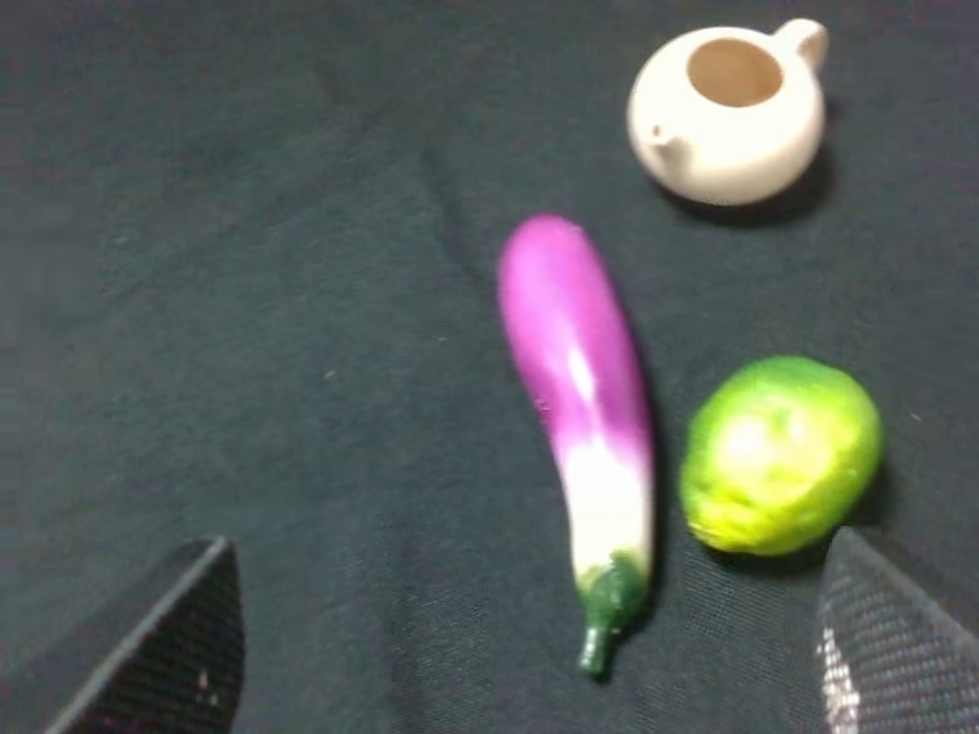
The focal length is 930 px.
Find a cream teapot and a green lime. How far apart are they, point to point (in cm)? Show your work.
Cream teapot: at (731, 115), depth ≈ 41.9 cm
Green lime: at (780, 450), depth ≈ 33.2 cm
Difference across the image ≈ 14.2 cm
Depth difference = 41.9 − 33.2 = 8.7 cm
Distance = √(difference across the image² + depth difference²) = √(14.2² + 8.7²) = 16.7 cm
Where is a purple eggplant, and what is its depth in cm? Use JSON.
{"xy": [583, 412], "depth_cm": 36.4}
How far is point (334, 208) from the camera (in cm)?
46.6
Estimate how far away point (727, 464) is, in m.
0.34
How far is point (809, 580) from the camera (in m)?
0.36
